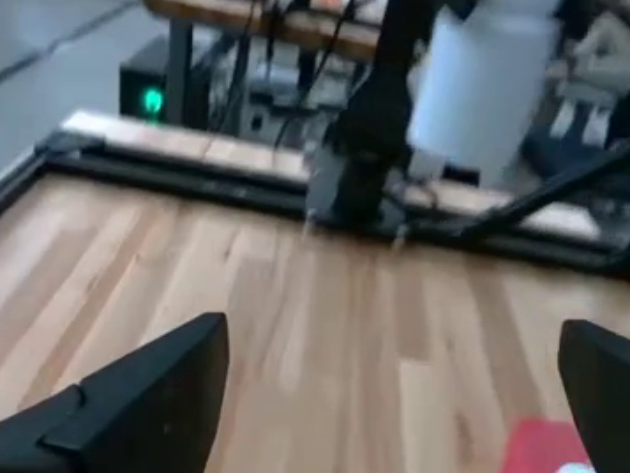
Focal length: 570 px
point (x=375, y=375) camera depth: 0.500 m.
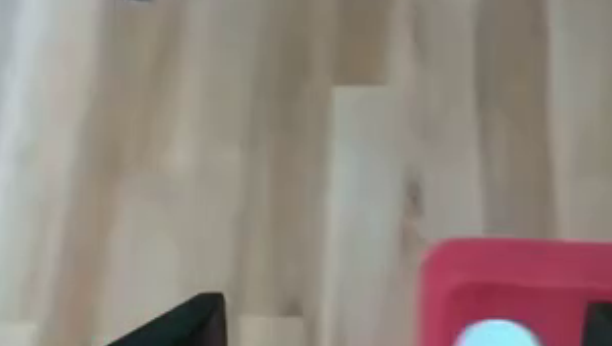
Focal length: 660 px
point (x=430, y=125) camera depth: 0.396 m.
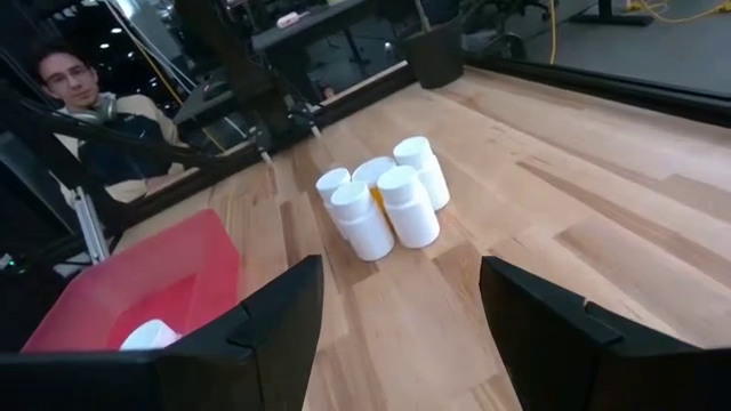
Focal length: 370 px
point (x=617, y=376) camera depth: 0.054 m.
